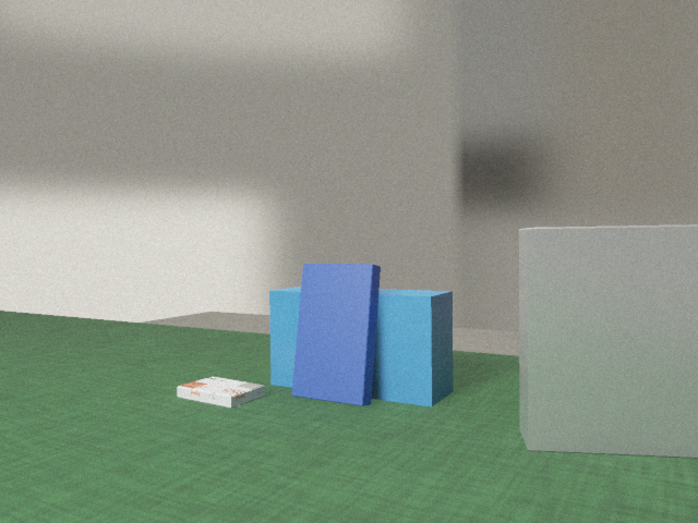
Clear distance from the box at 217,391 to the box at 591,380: 17.2 cm
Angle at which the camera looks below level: 2 deg
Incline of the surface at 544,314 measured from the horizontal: 90 deg
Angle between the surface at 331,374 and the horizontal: 79 deg
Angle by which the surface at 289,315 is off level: 90 deg
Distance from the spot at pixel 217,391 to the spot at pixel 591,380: 23.0 cm
